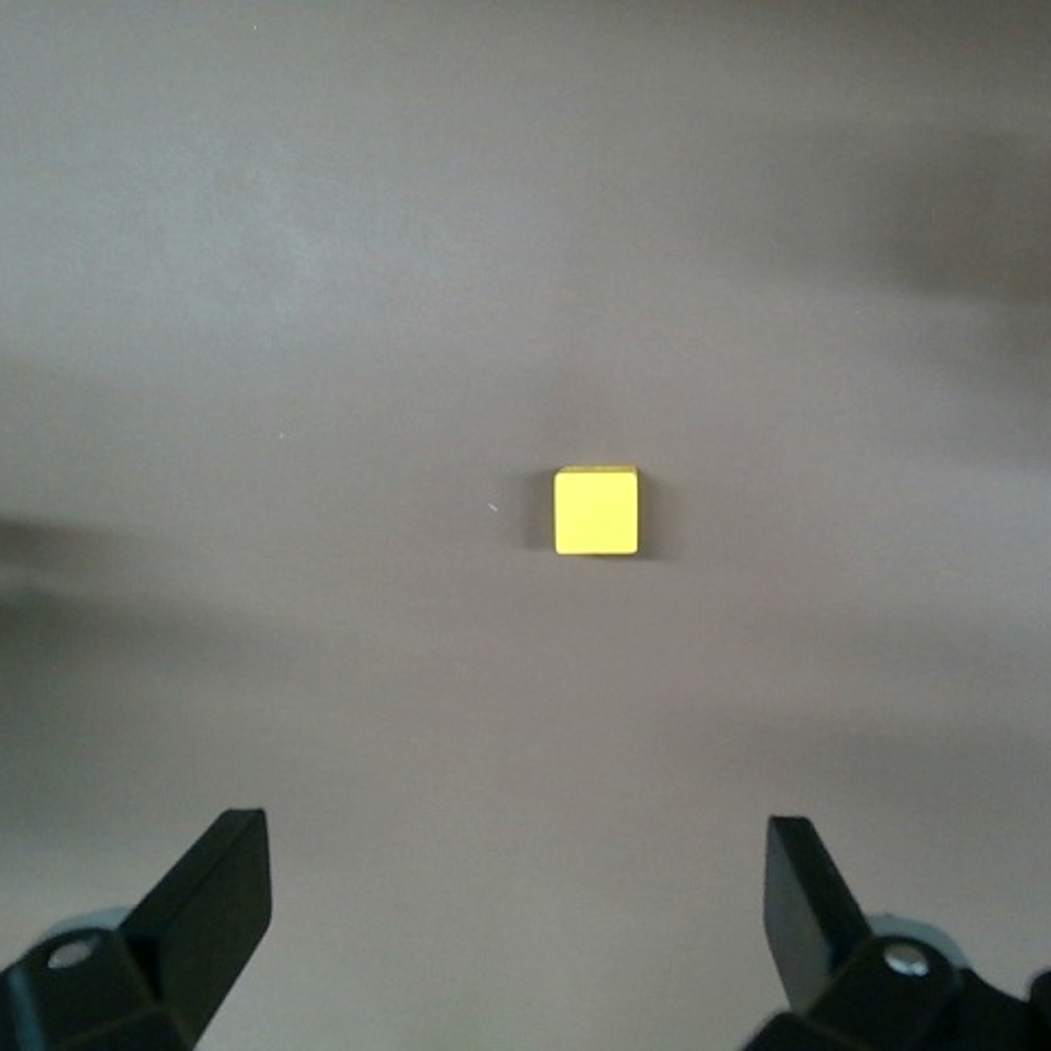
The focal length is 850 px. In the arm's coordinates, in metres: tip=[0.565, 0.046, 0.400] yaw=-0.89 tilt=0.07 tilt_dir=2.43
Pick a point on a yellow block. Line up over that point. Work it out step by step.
Yellow block: pixel (598, 498)
Where the gripper would land: (598, 552)
Gap right in the image ≈ 0.000 m
Gap up in the image ≈ 0.033 m
Image right, in the arm's axes = (cos(yaw), sin(yaw)) = (cos(-0.89), sin(-0.89)) = (0.629, -0.777)
Image up, in the arm's axes = (-sin(yaw), cos(yaw)) = (0.777, 0.629)
Move = gap right × image right + gap up × image up = 0.000 × (0.629, -0.777) + 0.033 × (0.777, 0.629) = (0.026, 0.021) m
Target = tip + move = (0.565, 0.046) + (0.026, 0.021) = (0.591, 0.067) m
Distance to move = √(0.026² + 0.021²) = 0.033 m
Already lined up (within 0.02 m)? 0.033 ≥ 0.02, so no
